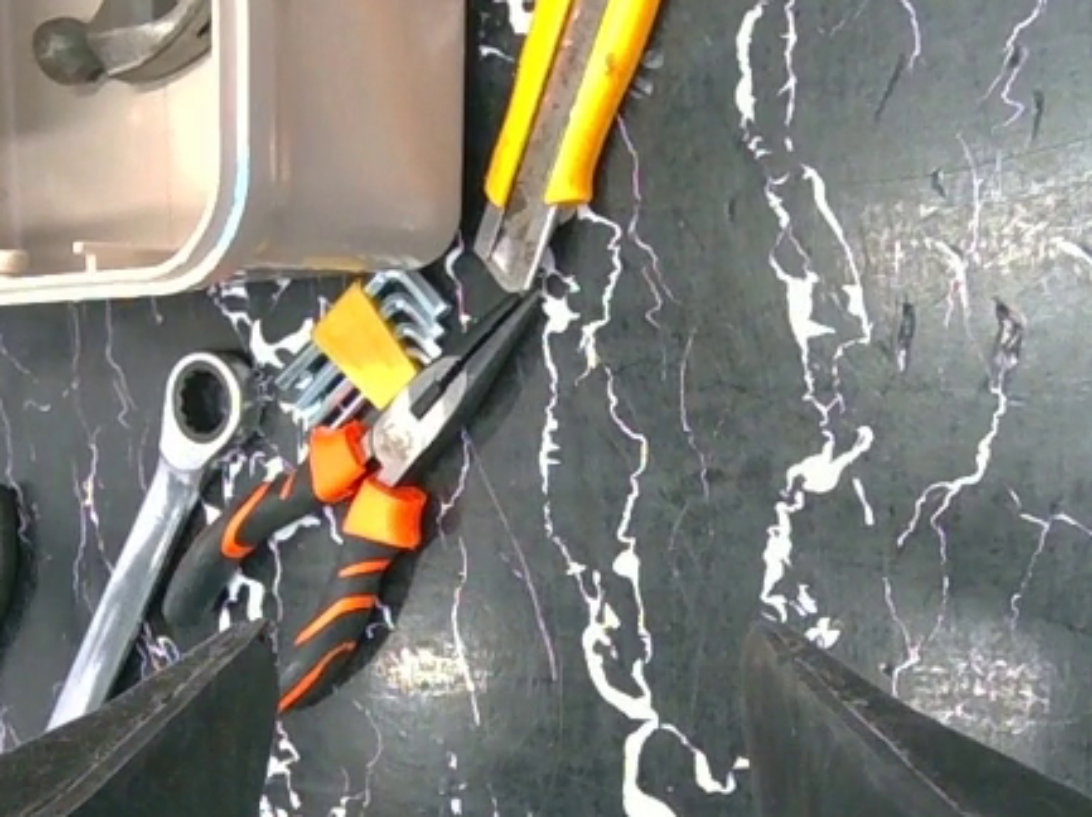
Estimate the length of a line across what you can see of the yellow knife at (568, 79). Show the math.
Physical size: about 2.7 cm
Opposite edges: (518, 65), (620, 95)
Size in the image = sqrt((620 - 518)^2 + (95 - 65)^2) = 106 px
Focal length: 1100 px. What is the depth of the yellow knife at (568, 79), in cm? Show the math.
Distance from the camera = focal length * physical size / size in the image = 1100 * 2.7 / 106 = 28.0 cm
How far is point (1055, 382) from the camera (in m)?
0.238
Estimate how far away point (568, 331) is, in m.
0.293
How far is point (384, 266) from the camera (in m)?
0.286
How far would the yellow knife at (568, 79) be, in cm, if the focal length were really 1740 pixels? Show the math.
Distance from the camera = focal length * physical size / size in the image = 1740 * 2.7 / 106 = 44.3 cm
